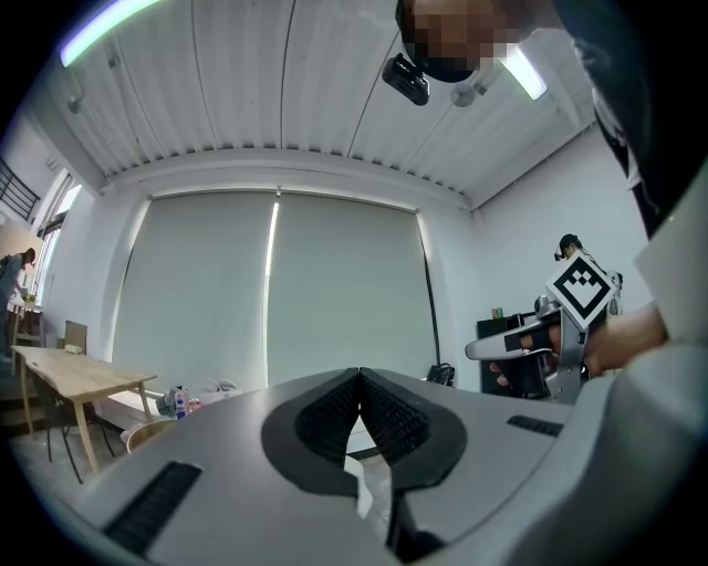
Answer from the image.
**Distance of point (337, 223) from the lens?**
Point (337, 223) sits 166 centimeters from the camera.

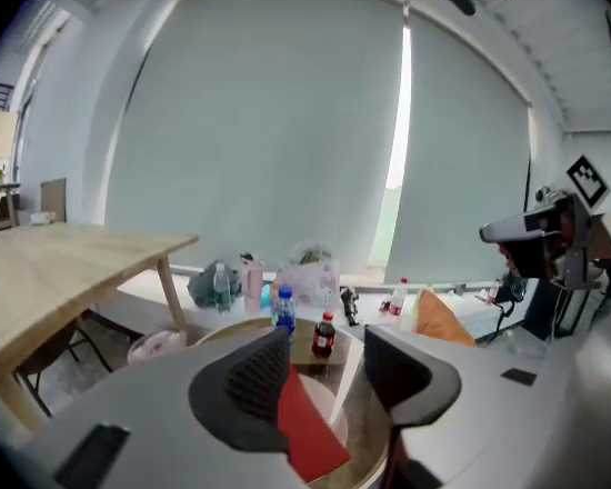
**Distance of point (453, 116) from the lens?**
Point (453, 116) sits 66 centimeters from the camera.

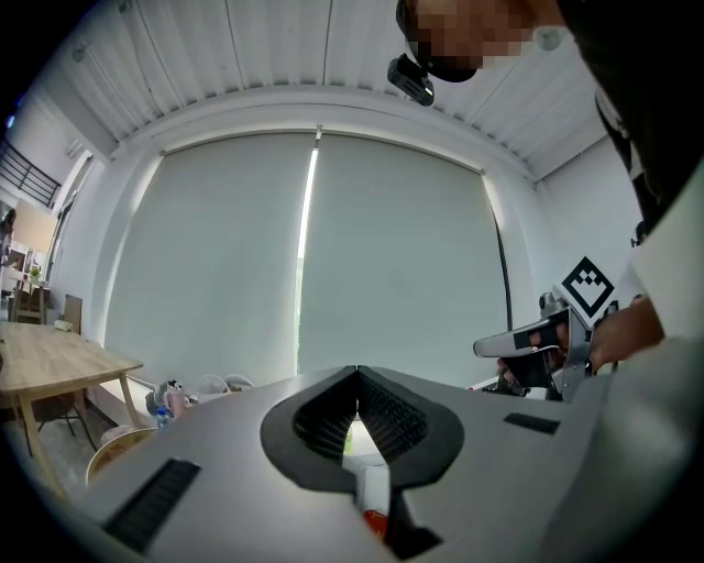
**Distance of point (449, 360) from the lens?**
Point (449, 360) sits 96 centimeters from the camera.

